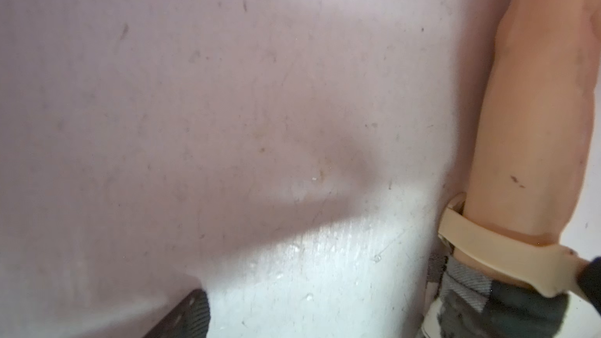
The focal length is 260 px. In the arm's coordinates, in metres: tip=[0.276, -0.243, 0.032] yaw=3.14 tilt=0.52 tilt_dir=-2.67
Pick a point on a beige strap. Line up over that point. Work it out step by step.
Beige strap: at (550, 265)
Where the gripper would land: (298, 273)
Gap right in the picture ~ 0.097 m
Gap up in the picture ~ 0.002 m
Picture right, in the arm's axes = (cos(yaw), sin(yaw)) = (cos(3.14), sin(3.14)) = (-1.000, 0.002)
Picture up, in the arm's axes = (-sin(yaw), cos(yaw)) = (-0.002, -1.000)
Move = gap right * picture right + gap up * picture up = 0.097 * (-1.000, 0.002) + 0.002 * (-0.002, -1.000) = (-0.097, -0.002) m
Goal = tip + move = (0.276, -0.243) + (-0.097, -0.002) = (0.179, -0.245) m
Distance to move = sqrt((-0.097)**2 + (-0.002)**2) = 0.097 m
Lined up before the move (within 0.02 m)? 0.097 >= 0.02, so no
